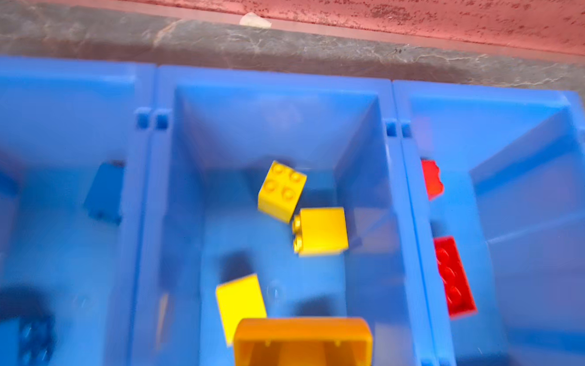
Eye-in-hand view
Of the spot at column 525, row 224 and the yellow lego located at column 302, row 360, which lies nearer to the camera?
The yellow lego located at column 302, row 360.
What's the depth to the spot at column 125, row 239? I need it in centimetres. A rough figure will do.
15 centimetres.
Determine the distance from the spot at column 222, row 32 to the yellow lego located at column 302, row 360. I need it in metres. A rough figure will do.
0.35 metres.
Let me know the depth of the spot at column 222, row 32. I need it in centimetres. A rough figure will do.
35 centimetres.
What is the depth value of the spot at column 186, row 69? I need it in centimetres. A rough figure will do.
19 centimetres.
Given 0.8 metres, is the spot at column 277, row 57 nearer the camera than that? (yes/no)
Yes.
